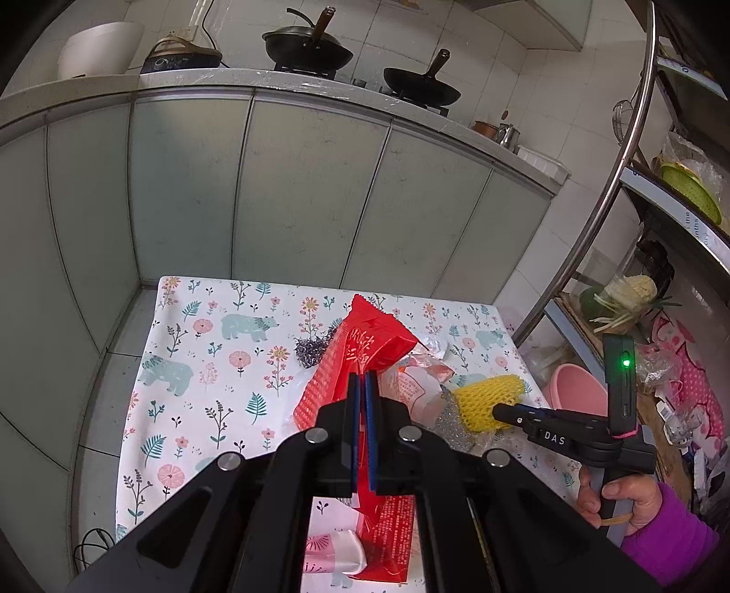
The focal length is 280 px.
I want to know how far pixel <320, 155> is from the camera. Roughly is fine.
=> Approx. 28 inches.
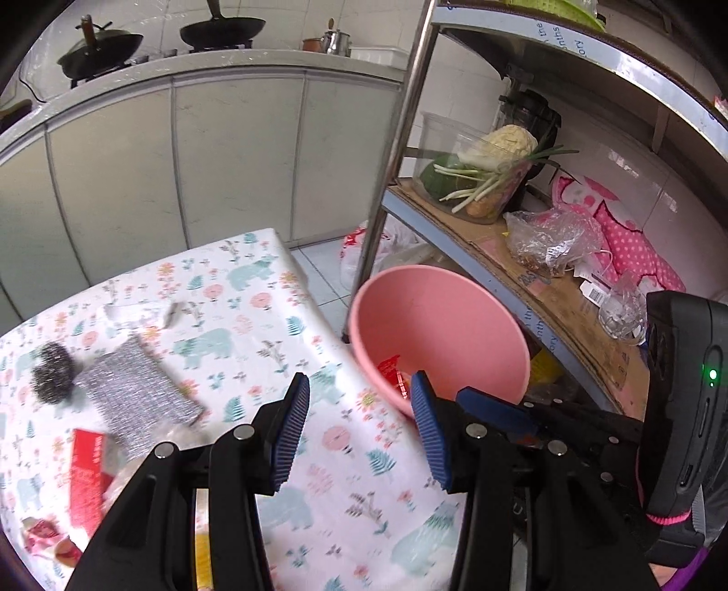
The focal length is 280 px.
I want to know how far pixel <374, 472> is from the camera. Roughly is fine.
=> Approx. 8 inches.
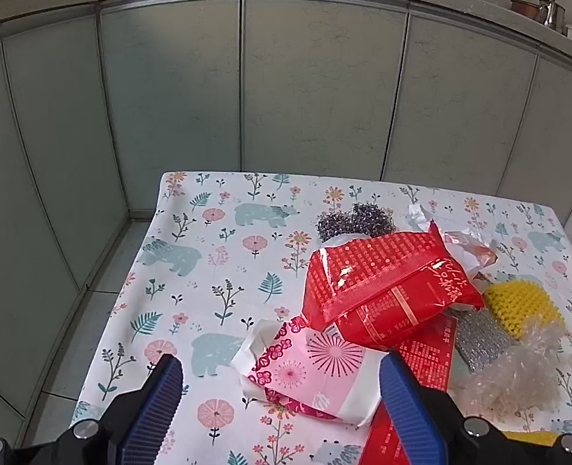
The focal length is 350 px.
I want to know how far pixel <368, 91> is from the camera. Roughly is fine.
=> Approx. 33 inches.
